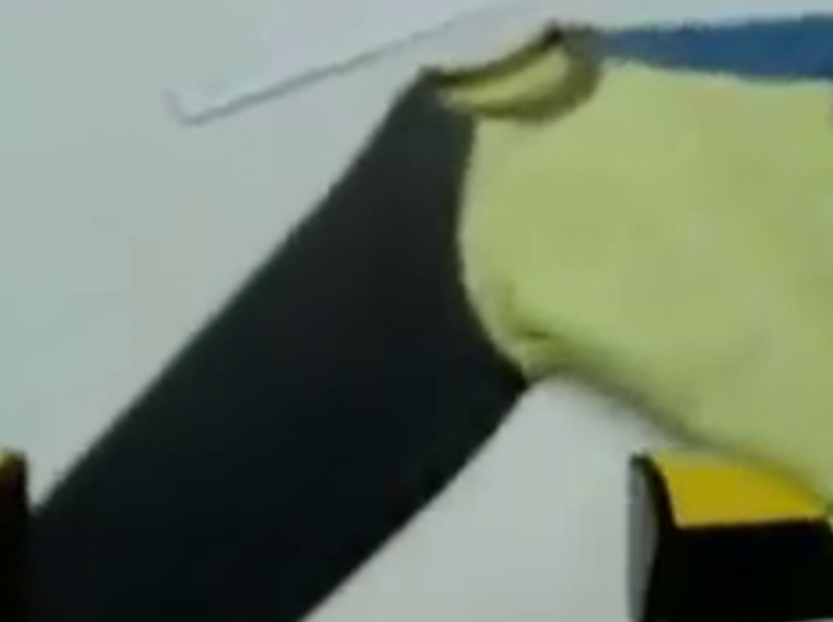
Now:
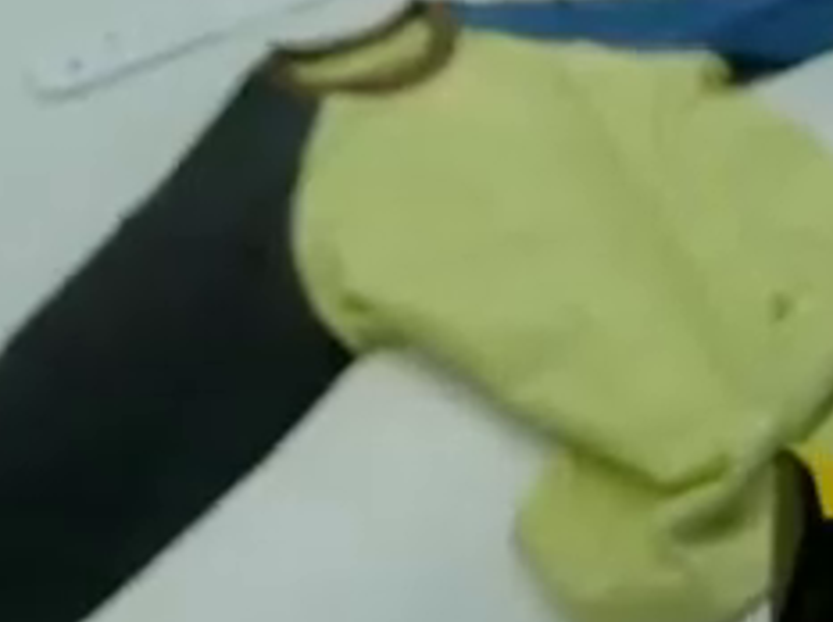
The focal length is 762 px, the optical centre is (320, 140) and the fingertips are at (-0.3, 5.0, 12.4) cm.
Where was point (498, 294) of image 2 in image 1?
[664, 320]
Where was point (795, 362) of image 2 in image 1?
out of view
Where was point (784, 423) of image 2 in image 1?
out of view
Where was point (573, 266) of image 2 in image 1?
[730, 292]
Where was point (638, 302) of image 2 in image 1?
[791, 328]
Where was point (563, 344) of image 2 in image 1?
[726, 370]
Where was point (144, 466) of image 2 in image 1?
[320, 493]
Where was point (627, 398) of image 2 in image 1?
[787, 422]
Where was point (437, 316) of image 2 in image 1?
[609, 341]
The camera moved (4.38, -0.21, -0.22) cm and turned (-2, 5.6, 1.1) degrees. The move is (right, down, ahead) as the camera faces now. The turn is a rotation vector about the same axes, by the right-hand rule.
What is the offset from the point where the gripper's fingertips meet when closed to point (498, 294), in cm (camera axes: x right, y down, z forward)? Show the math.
Same point in image 1: (664, 320)
Lens distortion: too large to triangulate
Depth ≈ 32.0 cm
Right of the camera ≈ 7.7 cm
Down from the camera ≈ 6.7 cm
Offset = (right, down, depth) - fingertips = (7.7, 6.7, 32.0) - (-0.3, 5.0, 12.4) = (8.0, 1.7, 19.6) cm
If I closed now, would that point be between the fingertips? no
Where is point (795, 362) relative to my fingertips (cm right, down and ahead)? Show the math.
Same point in image 1: out of view, so can't triangulate
Depth ≈ 27.2 cm
Right of the camera ≈ 20.5 cm
Down from the camera ≈ 9.6 cm
Offset = (right, down, depth) - fingertips = (20.5, 9.6, 27.2) - (-0.3, 5.0, 12.4) = (20.8, 4.6, 14.8) cm
If I closed now, would that point be between the fingertips? no
